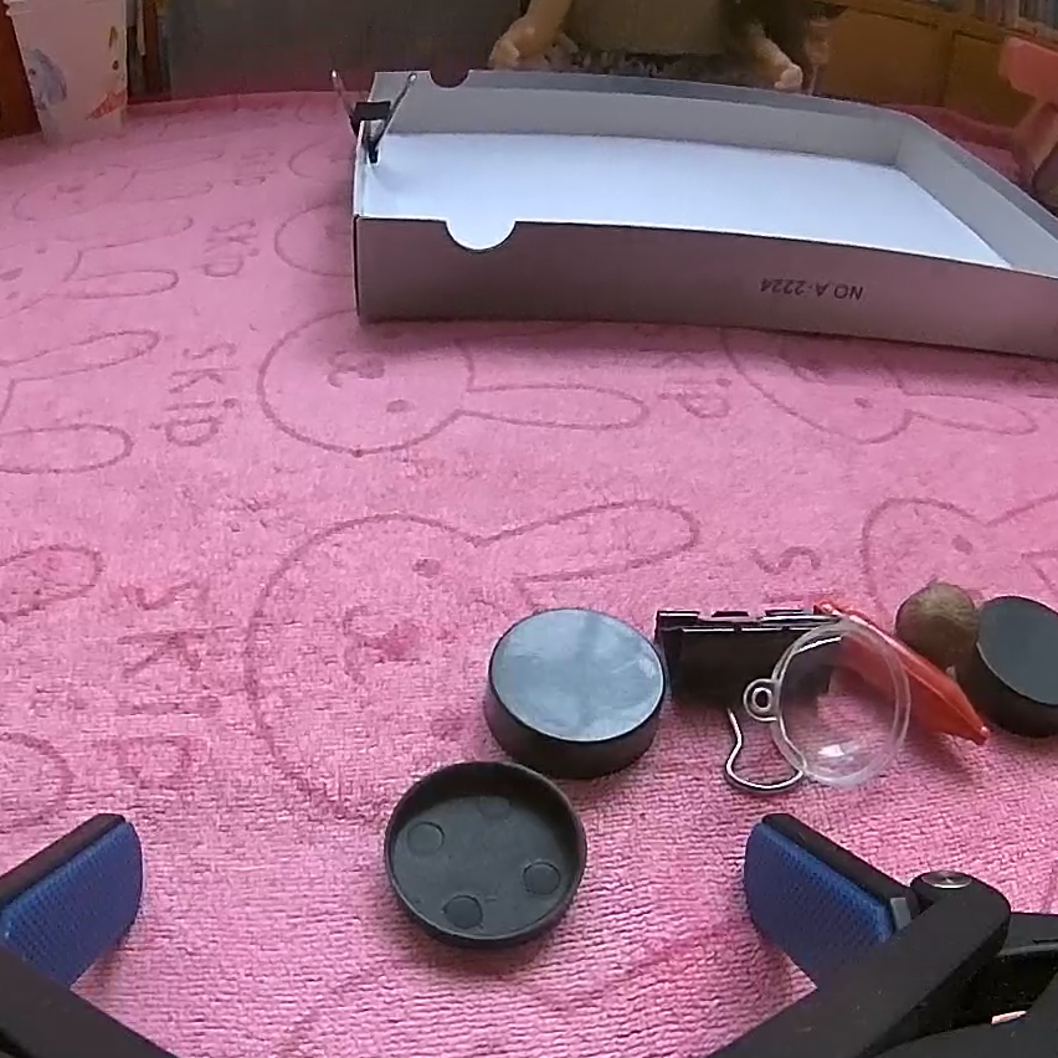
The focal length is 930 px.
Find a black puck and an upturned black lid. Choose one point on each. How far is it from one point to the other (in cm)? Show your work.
Black puck: pixel (575, 693), depth: about 16.9 cm
Upturned black lid: pixel (486, 854), depth: about 15.2 cm
Difference in the image plane: about 3.1 cm
Depth difference = 16.9 - 15.2 = 1.7 cm
Distance = sqrt(difference in the image plane^2 + depth difference^2) = sqrt(3.1^2 + 1.7^2) = 3.5 cm
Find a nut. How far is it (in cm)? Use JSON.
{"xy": [939, 616], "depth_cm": 17.5}
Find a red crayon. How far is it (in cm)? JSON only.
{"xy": [939, 684], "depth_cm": 17.0}
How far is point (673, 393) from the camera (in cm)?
25.9
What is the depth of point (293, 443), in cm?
24.1
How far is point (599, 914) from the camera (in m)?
0.149
